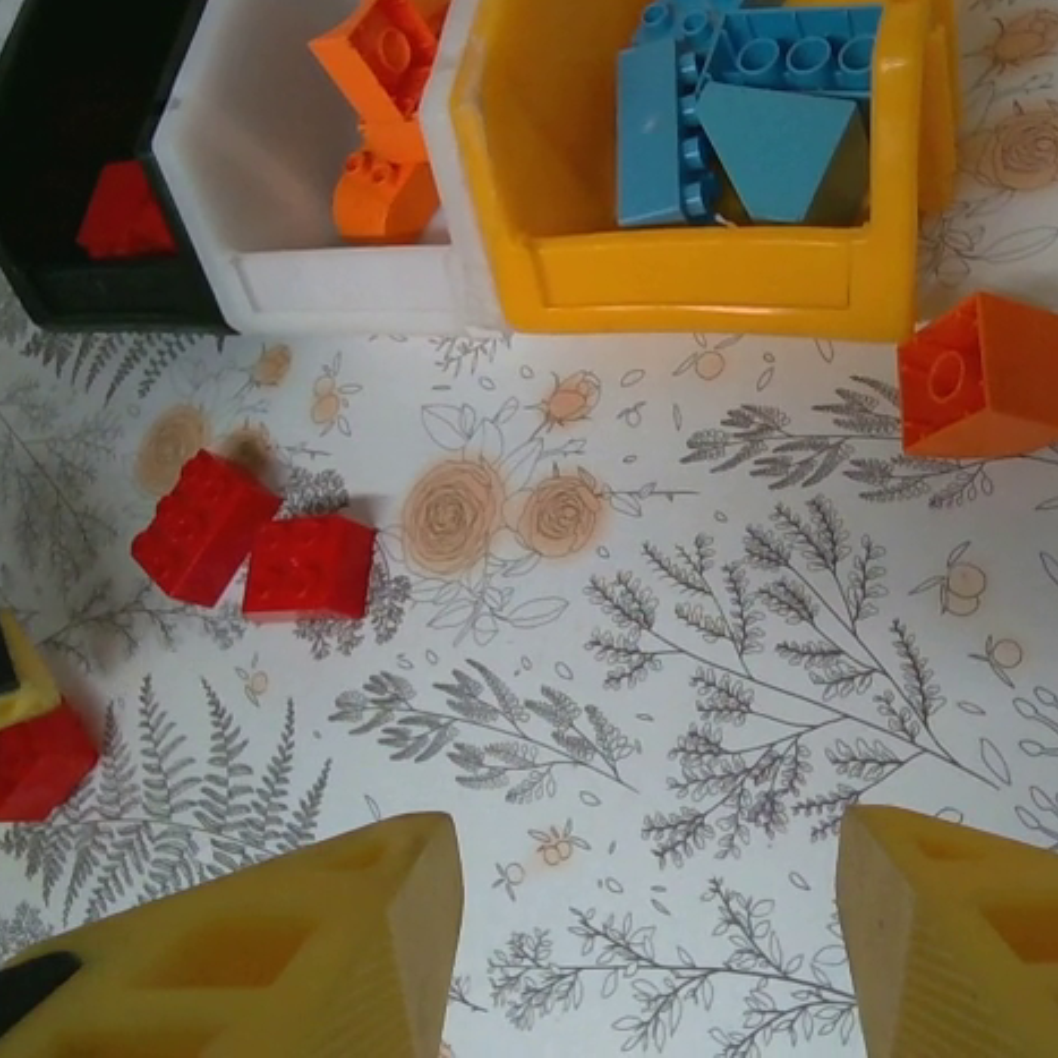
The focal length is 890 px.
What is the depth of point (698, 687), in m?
0.243
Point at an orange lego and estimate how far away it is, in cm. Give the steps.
Pixel: (988, 374)
Edges: (983, 293), (992, 456)
Size in pixels = sqrt((992 - 983)^2 + (456 - 293)^2) = 163 px
Actual size ≈ 4.0 cm
Depth = focal length * actual size / size in pixels = 890 * 4.0 / 163 = 21.8 cm
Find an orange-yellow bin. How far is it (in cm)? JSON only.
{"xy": [689, 288], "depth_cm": 23.7}
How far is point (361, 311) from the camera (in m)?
0.287
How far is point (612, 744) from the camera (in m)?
0.247
